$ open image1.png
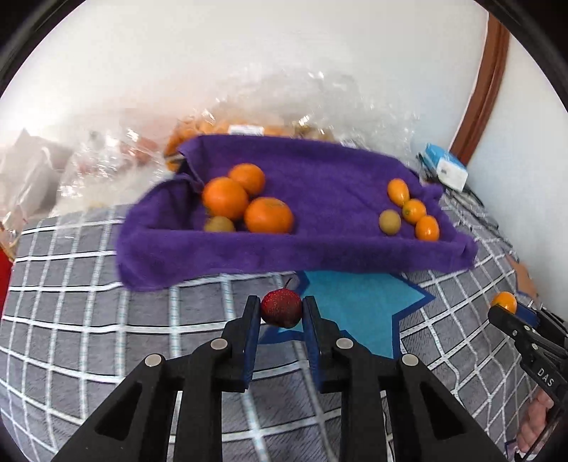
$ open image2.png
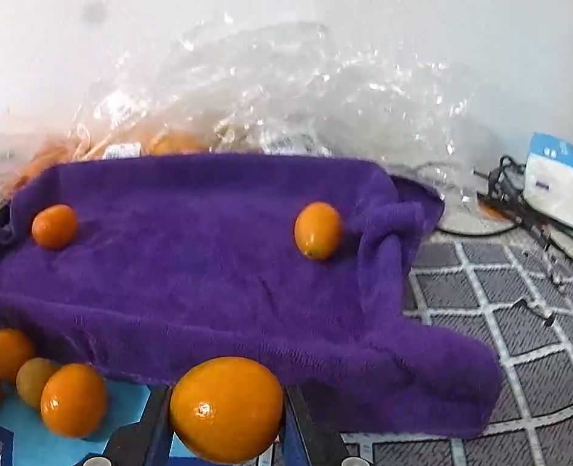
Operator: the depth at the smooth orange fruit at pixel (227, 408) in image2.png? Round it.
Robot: 3 inches
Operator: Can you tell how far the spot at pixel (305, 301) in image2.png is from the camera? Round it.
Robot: 8 inches
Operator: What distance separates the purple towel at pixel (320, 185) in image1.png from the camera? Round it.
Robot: 11 inches
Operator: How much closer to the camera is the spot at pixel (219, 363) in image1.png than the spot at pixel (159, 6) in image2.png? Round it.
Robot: 12 inches
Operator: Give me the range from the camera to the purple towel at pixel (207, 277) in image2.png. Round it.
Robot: 9 inches
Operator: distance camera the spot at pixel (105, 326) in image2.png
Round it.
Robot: 6 inches
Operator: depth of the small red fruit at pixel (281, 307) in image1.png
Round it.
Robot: 4 inches
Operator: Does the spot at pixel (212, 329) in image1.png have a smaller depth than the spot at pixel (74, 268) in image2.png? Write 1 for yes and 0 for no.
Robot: 1
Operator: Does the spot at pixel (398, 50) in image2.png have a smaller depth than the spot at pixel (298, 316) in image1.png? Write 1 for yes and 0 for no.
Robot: 0
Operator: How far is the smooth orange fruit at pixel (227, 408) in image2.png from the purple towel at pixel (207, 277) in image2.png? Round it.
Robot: 6 inches
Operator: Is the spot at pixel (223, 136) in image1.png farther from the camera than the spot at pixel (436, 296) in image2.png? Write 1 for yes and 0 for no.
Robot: 1
